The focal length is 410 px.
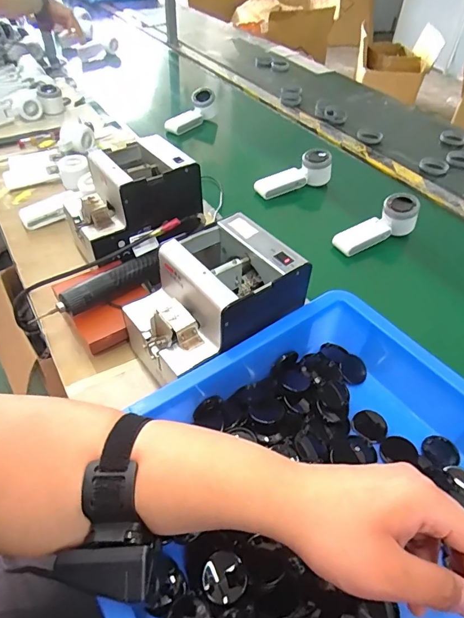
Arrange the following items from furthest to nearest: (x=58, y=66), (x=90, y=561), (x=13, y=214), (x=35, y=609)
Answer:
(x=58, y=66)
(x=13, y=214)
(x=35, y=609)
(x=90, y=561)

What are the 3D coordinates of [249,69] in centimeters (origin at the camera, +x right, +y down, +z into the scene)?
(5.9, -80.0, 137.6)

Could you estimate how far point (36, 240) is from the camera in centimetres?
71.1

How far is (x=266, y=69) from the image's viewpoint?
1376 millimetres

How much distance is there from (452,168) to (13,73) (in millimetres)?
1148

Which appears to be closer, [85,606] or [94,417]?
[94,417]

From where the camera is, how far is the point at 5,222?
2.376ft

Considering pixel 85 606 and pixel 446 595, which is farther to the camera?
pixel 85 606

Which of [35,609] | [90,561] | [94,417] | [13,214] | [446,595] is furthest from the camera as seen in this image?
[13,214]

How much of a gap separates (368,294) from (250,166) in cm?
68.3

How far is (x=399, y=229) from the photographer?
0.729 m

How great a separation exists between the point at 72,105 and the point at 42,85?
0.287ft

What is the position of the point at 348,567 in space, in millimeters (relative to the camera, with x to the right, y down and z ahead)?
(67, 149, 235)

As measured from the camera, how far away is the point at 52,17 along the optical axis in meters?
1.175

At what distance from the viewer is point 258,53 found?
137.9cm

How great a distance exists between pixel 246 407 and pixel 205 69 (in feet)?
4.607

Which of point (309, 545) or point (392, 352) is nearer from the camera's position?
point (309, 545)

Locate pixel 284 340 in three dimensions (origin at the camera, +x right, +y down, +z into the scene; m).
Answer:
(0.061, 0.037, 0.474)

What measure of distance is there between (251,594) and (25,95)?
1176 millimetres

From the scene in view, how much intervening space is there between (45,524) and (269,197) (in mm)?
688

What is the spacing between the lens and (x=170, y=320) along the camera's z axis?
1.472 feet

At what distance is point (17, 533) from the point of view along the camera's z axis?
28.1 centimetres

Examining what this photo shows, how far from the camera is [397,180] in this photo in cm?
87.2
